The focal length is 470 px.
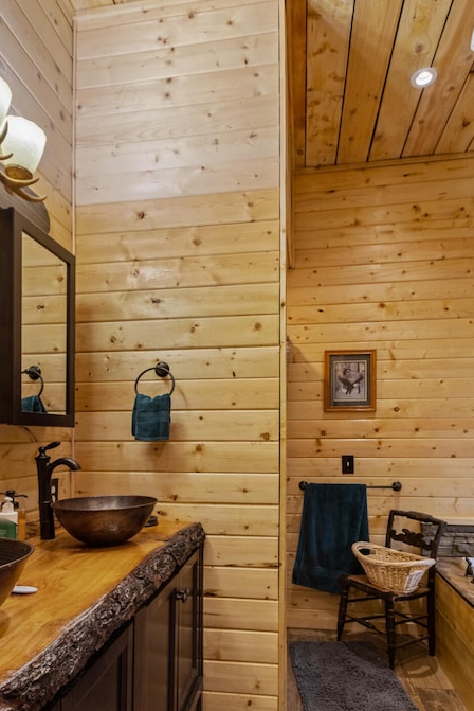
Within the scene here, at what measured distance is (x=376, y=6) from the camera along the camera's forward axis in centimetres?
226

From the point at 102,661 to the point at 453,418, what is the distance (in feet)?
9.04

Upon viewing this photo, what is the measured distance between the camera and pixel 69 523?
131cm

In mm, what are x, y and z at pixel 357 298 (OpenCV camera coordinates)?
(820, -371, 3284)

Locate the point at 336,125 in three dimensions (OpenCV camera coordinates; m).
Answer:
(0.60, -1.36, 3.04)

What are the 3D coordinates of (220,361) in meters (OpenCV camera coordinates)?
(-0.07, 0.03, 1.94)

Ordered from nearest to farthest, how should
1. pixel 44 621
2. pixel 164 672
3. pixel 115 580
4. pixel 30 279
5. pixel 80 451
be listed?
pixel 44 621
pixel 115 580
pixel 164 672
pixel 30 279
pixel 80 451

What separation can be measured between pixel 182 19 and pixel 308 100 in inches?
34.8

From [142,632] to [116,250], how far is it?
154 centimetres

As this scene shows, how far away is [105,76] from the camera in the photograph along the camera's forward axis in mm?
2221

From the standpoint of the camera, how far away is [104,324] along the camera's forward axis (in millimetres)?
2051

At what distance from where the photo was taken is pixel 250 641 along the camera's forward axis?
1745 millimetres

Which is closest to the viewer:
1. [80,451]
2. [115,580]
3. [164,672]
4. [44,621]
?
[44,621]

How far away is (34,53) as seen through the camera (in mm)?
1914

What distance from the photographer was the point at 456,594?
230 centimetres

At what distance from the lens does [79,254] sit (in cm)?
212

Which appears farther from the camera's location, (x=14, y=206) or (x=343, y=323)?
(x=343, y=323)

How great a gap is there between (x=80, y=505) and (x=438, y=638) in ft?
7.37

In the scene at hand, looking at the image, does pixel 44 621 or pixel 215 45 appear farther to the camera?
pixel 215 45

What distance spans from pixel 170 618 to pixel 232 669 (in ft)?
2.05

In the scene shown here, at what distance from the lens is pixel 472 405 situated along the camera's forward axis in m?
3.03

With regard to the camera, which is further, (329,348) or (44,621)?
(329,348)

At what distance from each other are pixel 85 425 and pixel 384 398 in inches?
78.5
